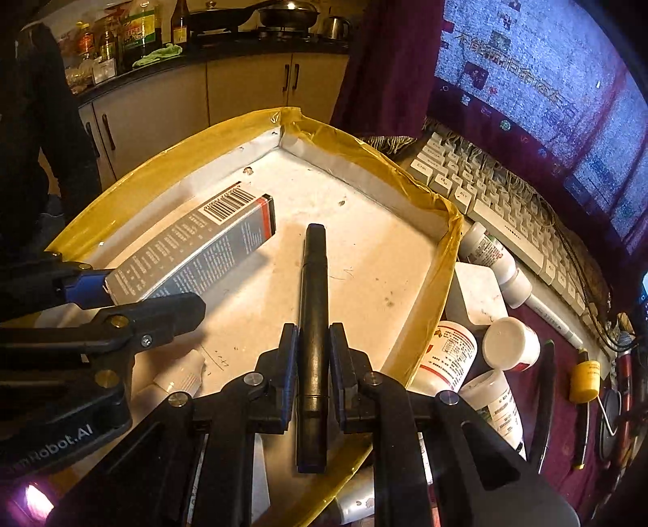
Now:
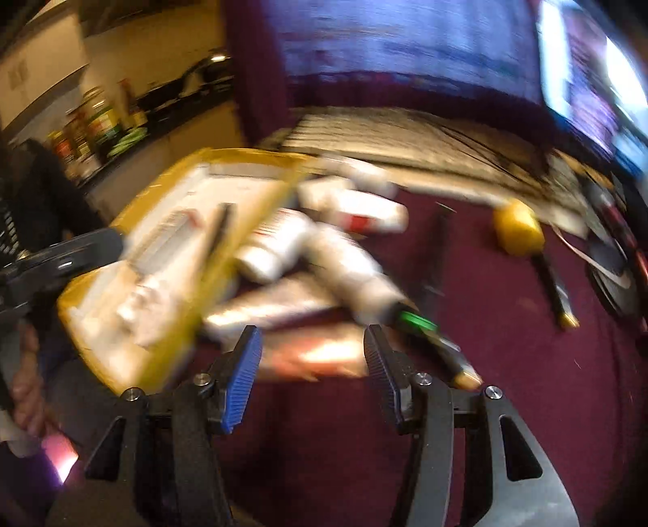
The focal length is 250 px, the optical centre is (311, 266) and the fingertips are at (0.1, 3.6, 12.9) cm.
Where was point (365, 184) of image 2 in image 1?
[509, 289]
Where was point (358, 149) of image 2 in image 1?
[490, 219]
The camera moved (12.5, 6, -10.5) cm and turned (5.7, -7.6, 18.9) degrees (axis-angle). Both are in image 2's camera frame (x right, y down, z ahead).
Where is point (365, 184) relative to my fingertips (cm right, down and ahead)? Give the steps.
Same point in image 1: (509, 289)
Lens distortion: too large to triangulate
Depth by eye: about 23.8 cm
Right of the camera: about 5.5 cm
Down from the camera: about -8.2 cm
From the fingertips = (right, down, depth) - fingertips = (5.5, -8.2, 23.8) - (0.1, 3.6, 12.9) = (5.4, -11.8, 10.9) cm
Between the fingers? no
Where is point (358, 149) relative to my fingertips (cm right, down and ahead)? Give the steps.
Same point in image 1: (490, 219)
Lens distortion: too large to triangulate
Depth by eye: about 28.1 cm
Right of the camera: about 5.8 cm
Down from the camera: about -14.4 cm
From the fingertips = (right, down, depth) - fingertips = (5.8, -14.4, 28.1) - (0.1, 3.6, 12.9) = (5.7, -18.0, 15.2) cm
Between the fingers? no
